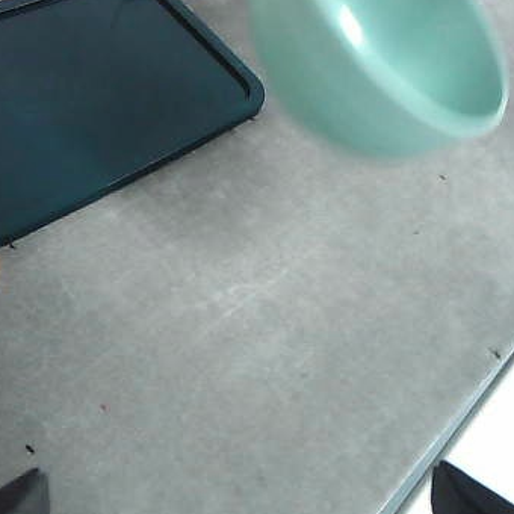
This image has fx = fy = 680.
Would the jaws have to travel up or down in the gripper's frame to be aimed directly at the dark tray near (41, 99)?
up
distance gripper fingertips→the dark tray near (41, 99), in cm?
39.8
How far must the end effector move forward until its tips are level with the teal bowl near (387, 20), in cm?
31.2
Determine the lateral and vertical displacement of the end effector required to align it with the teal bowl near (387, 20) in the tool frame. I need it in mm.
79 to the right, then 93 up
